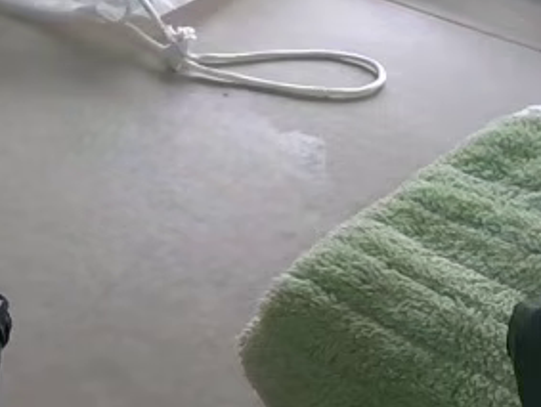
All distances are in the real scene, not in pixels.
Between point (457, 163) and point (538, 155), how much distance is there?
0.066ft

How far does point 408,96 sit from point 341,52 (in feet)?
0.13

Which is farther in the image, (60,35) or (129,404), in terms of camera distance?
(60,35)

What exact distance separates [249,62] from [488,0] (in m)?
0.16

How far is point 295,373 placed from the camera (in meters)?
0.16

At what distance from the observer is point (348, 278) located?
0.525 feet

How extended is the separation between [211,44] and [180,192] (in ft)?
0.35

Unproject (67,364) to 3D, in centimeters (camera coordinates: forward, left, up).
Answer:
(18.1, 5.0, -4.0)

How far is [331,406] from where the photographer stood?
0.15 m

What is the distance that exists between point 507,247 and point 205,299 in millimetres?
79

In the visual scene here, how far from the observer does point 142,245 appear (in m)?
0.22

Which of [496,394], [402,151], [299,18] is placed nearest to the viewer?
[496,394]

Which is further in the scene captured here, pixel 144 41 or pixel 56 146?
pixel 144 41

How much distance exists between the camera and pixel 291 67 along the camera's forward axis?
0.32 meters

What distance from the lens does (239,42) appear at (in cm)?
33.7

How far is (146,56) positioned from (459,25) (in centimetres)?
16.2

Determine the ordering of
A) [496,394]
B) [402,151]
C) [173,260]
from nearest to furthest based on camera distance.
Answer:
[496,394]
[173,260]
[402,151]

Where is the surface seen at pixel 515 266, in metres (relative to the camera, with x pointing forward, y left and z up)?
(0.167, -0.052, -0.014)

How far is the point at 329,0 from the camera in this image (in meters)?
0.39

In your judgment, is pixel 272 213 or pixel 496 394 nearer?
pixel 496 394

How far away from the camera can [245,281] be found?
0.21 metres

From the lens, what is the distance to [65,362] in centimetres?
18.1

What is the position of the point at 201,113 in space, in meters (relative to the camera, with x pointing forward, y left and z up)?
(0.285, 0.026, 0.033)
